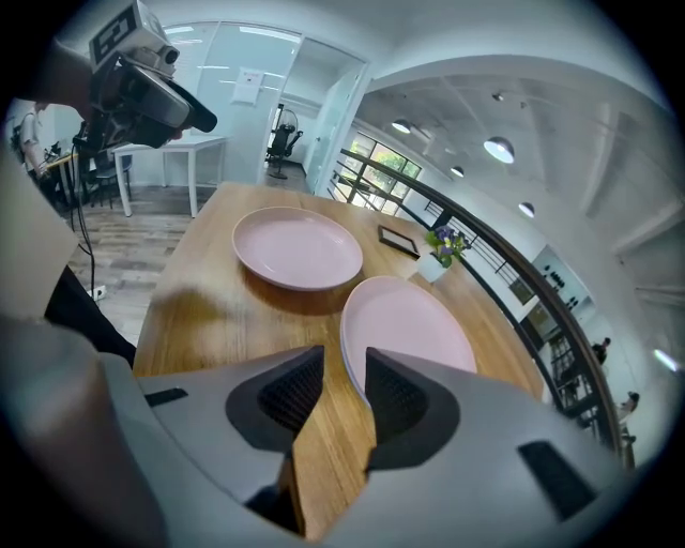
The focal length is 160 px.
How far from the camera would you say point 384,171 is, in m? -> 1.383 m
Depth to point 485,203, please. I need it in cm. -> 396.4 cm
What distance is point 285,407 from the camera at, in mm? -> 69 mm
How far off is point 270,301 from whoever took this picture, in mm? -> 217 mm
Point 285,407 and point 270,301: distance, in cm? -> 16.8 cm
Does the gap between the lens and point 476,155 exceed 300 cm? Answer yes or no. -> Yes
